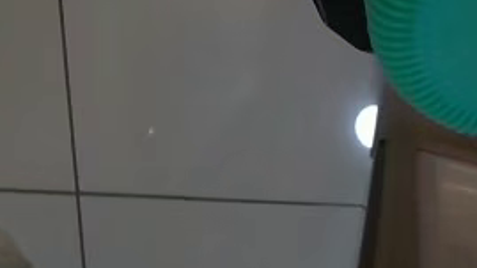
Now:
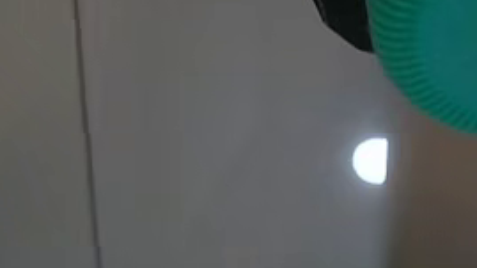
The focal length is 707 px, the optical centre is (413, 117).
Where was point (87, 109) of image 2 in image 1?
out of view
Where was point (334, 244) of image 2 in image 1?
[323, 47]
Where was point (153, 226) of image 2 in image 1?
[126, 26]
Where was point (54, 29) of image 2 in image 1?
out of view
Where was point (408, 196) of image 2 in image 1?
out of view
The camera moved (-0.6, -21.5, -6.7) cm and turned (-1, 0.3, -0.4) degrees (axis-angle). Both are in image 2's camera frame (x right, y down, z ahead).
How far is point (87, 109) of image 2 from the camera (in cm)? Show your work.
Same point in image 1: out of view, so can't triangulate
Depth by eye ≈ 70.1 cm
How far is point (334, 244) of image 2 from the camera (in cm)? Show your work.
Same point in image 1: (323, 47)
Lens distortion: small
With the camera's turn undone = (323, 47) rotated by (1, -0.3, 0.4) degrees = (320, 34)
Parallax in y = 34 − 244 = -210 px
Pixels from centre = 34 − 117 = -83 px
Depth = (focal length × move down − pixels from centre × move ahead) / parallax = (707 × (-21.5) − (-83) × (-6.7)) / (-210) = (-15200.5 − 556.1) / (-210) = -15756.6 / (-210) = 75.0 cm
